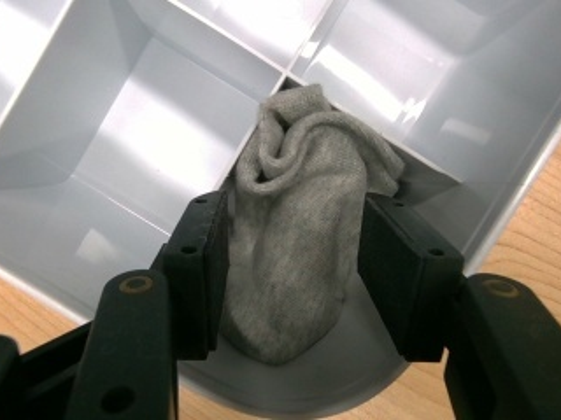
Question: Please tell me the depth of the tray floor at (x=67, y=112) as seen from the camera. I need it in centimetres. No need to be exact.
Answer: ~13 cm

Question: Quick check: how far is the rolled grey sock at (x=305, y=139) from point (x=400, y=93)? I need it in centimetres. No need to be exact.
Answer: ~9 cm

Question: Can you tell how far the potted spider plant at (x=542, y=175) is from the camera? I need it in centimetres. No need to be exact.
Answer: The camera can't see the potted spider plant from here.

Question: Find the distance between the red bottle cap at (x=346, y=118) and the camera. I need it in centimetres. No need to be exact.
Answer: I don't see a red bottle cap.

